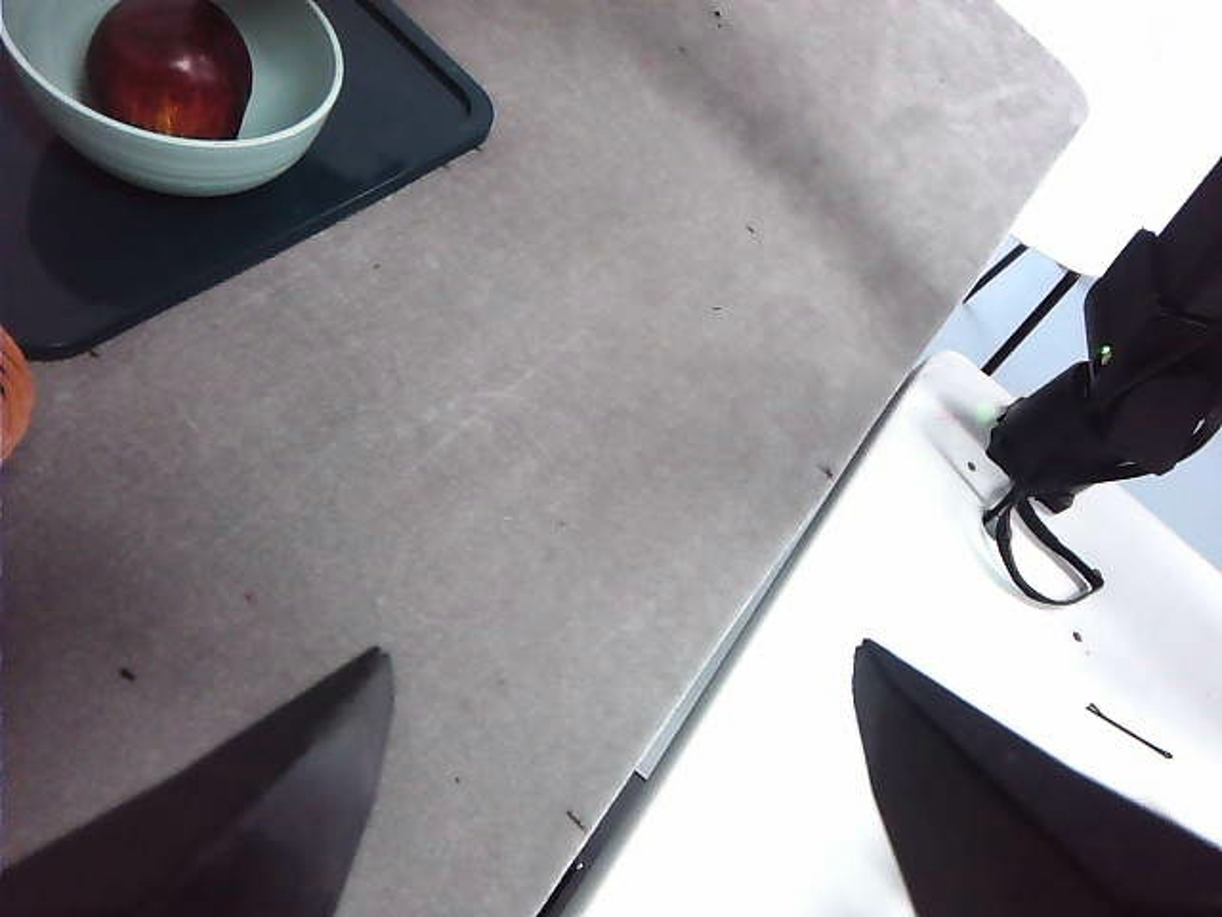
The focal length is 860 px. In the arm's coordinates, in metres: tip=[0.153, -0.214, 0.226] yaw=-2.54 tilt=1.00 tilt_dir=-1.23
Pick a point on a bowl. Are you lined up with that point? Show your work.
Bowl: pixel (291, 37)
Where the gripper would land if it went straight down: (402, 883)
Offset right in the picture ~ -0.102 m
Offset up in the picture ~ 0.322 m
Picture right, in the arm's axes = (cos(yaw), sin(yaw)) = (cos(-2.54), sin(-2.54)) = (-0.824, -0.566)
Picture up, in the arm's axes = (-sin(yaw), cos(yaw)) = (0.566, -0.824)
Move = offset right * picture right + offset up * picture up = -0.102 * (-0.824, -0.566) + 0.322 * (0.566, -0.824) = (0.266, -0.208) m
Target = tip + move = (0.153, -0.214) + (0.266, -0.208) = (0.419, -0.422) m
Distance to move = sqrt(0.266**2 + (-0.208)**2) = 0.338 m
Lined up (within 0.02 m)? 0.338 >= 0.02, so no
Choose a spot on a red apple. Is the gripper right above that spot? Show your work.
Red apple: pixel (167, 65)
Where the gripper would land if it went straight down: (402, 883)
Offset right in the picture ~ -0.135 m
Offset up in the picture ~ 0.264 m
Picture right, in the arm's axes = (cos(yaw), sin(yaw)) = (cos(-2.54), sin(-2.54)) = (-0.824, -0.566)
Picture up, in the arm's axes = (-sin(yaw), cos(yaw)) = (0.566, -0.824)
Move = offset right * picture right + offset up * picture up = -0.135 * (-0.824, -0.566) + 0.264 * (0.566, -0.824) = (0.261, -0.141) m
Target = tip + move = (0.153, -0.214) + (0.261, -0.141) = (0.414, -0.355) m
Distance to move = sqrt(0.261**2 + (-0.141)**2) = 0.297 m
Lined up (within 0.02 m)? 0.297 >= 0.02, so no
